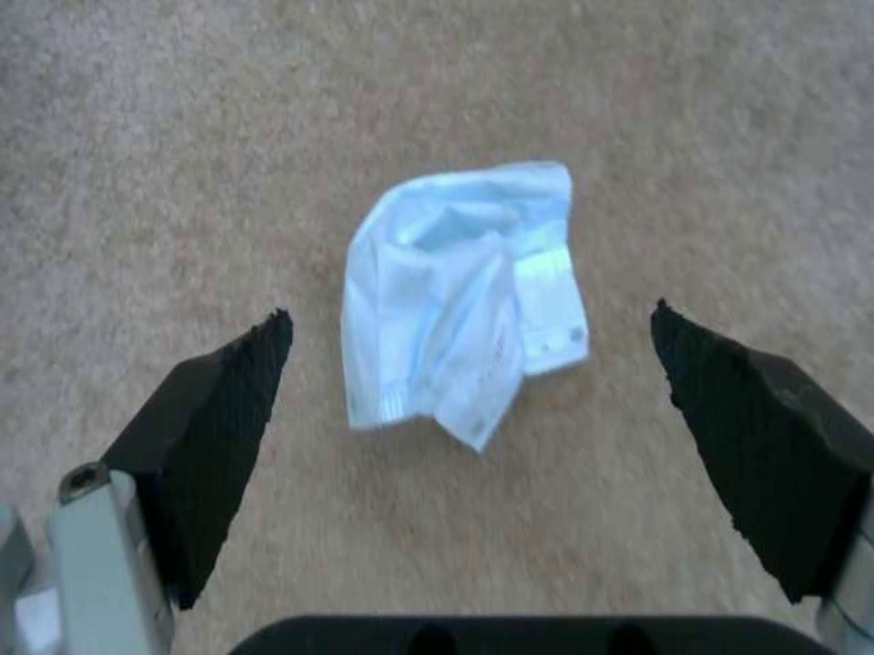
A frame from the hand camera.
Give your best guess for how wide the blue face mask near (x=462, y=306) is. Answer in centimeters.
11.5 cm.
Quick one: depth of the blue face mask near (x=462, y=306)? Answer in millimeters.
183 mm.
